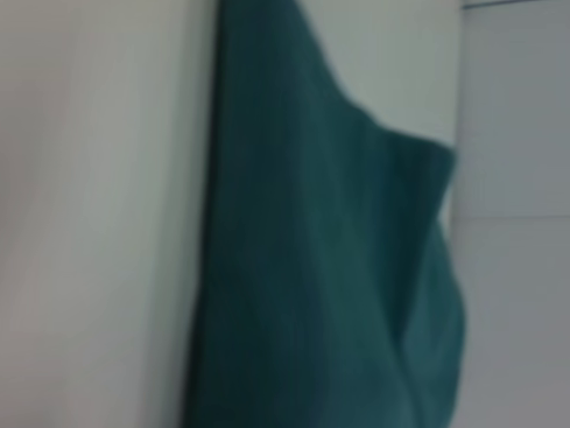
Tell me the distance between the camera and the point at (273,131). Answer: 253 mm
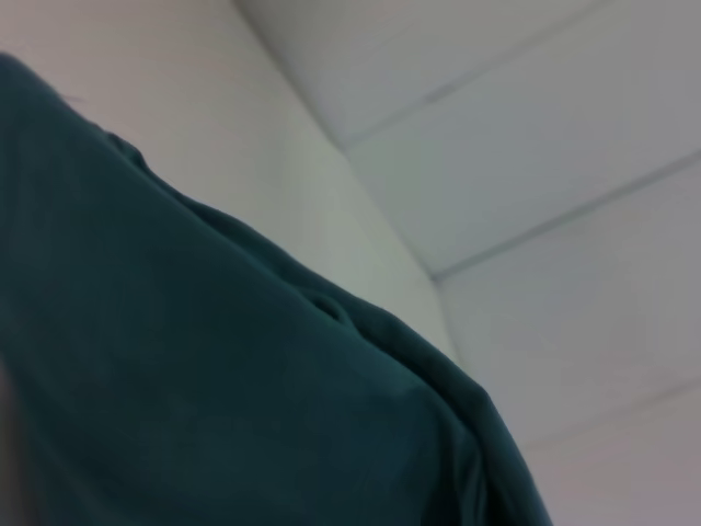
Tell me the distance between the camera and the point at (468,189). Answer: 1101 mm
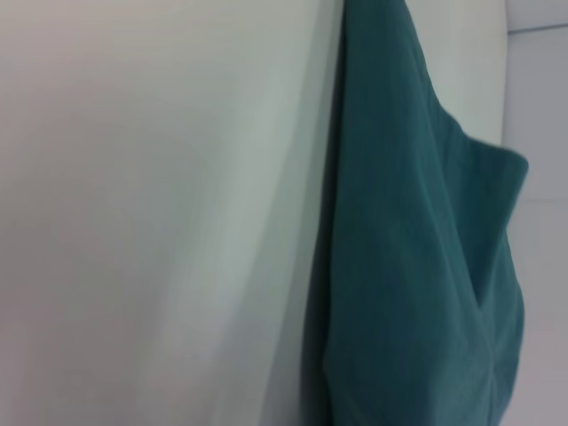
Tell me the distance between the camera and the point at (266,285). Answer: 184 mm
